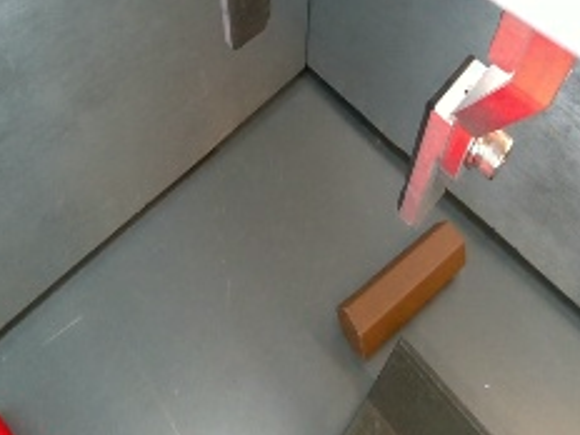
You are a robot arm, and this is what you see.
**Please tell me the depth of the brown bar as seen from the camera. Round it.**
26cm.

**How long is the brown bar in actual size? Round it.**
10cm.

